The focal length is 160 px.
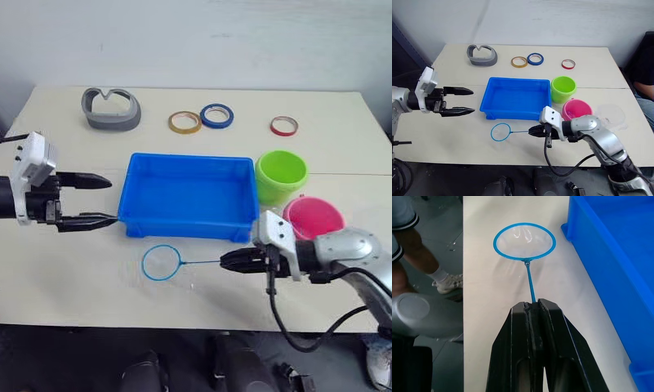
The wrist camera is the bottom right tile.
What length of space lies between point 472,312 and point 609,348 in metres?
0.188

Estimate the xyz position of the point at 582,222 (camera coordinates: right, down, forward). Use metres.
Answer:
(0.081, -0.097, 0.218)

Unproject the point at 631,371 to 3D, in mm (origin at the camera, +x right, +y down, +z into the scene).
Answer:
(117, 86, 171)

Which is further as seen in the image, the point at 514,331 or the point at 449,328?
the point at 449,328

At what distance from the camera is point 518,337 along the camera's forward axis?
0.203 feet

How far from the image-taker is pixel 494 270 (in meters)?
0.271

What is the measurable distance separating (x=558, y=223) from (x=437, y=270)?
0.921 m

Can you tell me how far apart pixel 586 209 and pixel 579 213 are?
0.074ft

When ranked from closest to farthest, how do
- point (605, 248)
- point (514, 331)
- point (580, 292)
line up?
1. point (514, 331)
2. point (605, 248)
3. point (580, 292)

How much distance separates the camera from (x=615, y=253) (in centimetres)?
15.9

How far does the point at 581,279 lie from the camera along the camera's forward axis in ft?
0.791

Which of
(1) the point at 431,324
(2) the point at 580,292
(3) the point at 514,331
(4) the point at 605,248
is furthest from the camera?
(1) the point at 431,324

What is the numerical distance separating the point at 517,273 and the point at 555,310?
194mm

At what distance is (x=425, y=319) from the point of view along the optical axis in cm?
32.8

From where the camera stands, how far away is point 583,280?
0.785 feet

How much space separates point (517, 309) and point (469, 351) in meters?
0.163

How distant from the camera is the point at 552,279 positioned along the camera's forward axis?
247mm

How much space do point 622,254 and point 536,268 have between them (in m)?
0.129

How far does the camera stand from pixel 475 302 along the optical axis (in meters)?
0.245

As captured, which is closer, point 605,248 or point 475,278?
point 605,248

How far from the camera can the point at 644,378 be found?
0.516ft

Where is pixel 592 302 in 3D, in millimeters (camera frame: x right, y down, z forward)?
(96, 13, 221)

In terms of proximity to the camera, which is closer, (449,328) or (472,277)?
(472,277)
